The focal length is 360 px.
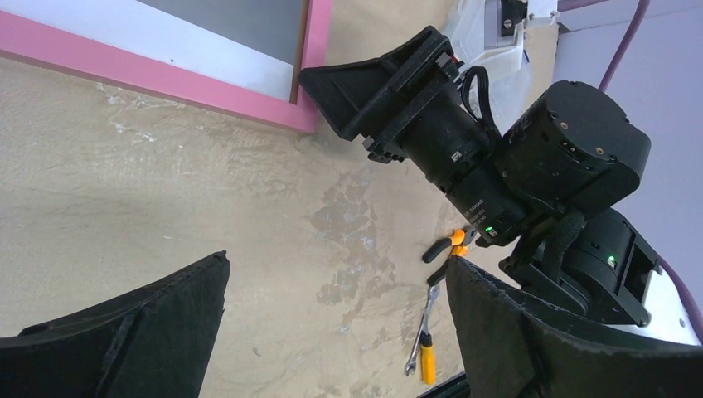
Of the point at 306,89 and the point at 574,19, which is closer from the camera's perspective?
the point at 306,89

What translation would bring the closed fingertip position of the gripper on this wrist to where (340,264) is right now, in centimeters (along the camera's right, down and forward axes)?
(-1.0, 4.4, 24.4)

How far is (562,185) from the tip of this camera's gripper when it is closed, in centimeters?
14.3

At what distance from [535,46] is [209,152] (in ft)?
2.23

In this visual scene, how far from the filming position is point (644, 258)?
25.5 cm

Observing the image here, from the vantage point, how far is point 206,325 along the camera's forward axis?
0.12 m

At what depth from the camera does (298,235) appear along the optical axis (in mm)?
348

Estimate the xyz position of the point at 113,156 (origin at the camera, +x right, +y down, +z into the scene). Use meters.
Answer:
(-0.163, -0.031, 0.236)

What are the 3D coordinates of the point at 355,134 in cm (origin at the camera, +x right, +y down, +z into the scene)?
(-0.1, -5.2, 27.3)

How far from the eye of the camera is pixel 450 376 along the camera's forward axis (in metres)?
0.60

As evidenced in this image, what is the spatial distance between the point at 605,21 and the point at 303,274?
83.9 cm

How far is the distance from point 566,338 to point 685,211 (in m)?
0.83

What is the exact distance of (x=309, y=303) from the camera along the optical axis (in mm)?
368

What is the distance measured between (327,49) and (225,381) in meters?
0.32

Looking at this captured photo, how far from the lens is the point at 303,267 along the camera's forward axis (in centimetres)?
35.7

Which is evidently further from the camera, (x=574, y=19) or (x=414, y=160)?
(x=574, y=19)

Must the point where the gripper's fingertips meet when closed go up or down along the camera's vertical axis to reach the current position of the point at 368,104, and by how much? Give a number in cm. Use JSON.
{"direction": "up", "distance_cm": 9.5}

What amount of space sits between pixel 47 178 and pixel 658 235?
90.9cm

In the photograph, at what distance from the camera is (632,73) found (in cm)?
73.3

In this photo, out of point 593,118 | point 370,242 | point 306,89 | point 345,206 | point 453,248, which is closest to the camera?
point 593,118

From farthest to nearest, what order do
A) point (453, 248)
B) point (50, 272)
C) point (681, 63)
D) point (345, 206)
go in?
1. point (681, 63)
2. point (453, 248)
3. point (345, 206)
4. point (50, 272)

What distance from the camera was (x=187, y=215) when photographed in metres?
0.27

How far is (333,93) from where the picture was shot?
282 millimetres

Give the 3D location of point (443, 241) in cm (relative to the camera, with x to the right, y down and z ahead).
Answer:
(12.5, 5.7, 51.7)

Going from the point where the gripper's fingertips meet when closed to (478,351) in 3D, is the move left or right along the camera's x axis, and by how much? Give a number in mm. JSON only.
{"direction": "right", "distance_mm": 45}

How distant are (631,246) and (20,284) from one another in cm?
39.9

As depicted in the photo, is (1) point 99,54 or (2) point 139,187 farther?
(2) point 139,187
